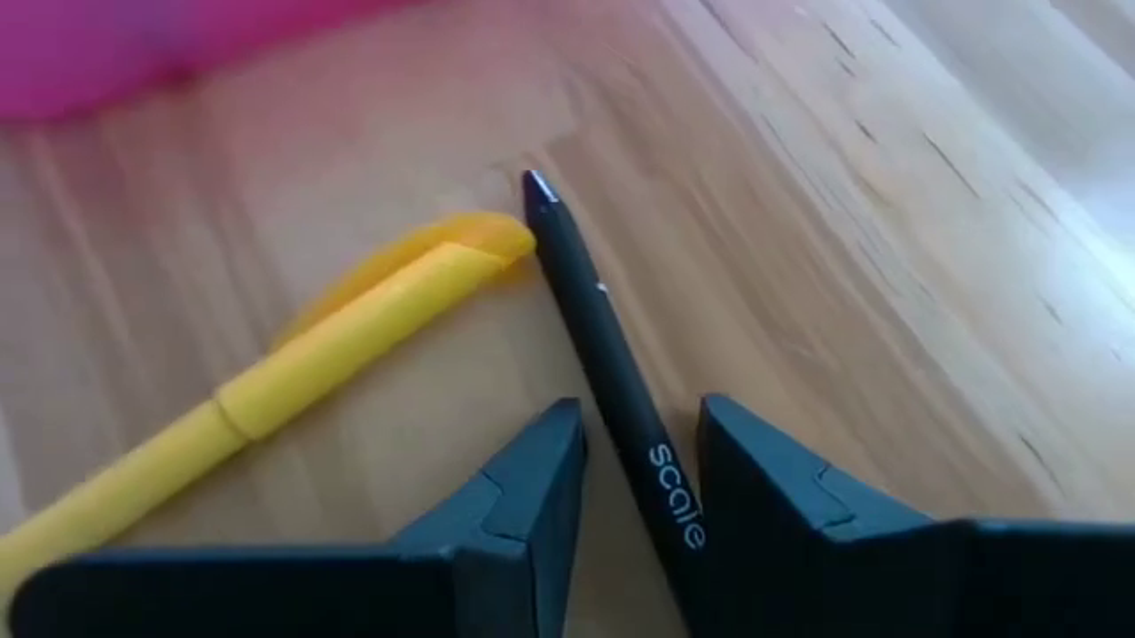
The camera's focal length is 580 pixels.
1. Loading items starting from the right side of the image, is the yellow pen at x=339, y=337 loaded after or before the black pen at x=612, y=380?
After
2. When the yellow pen at x=339, y=337 is spotted before the black pen at x=612, y=380 during a straight side-to-side glance across the photo, toward which side, left or right, is the glance moving?
Right
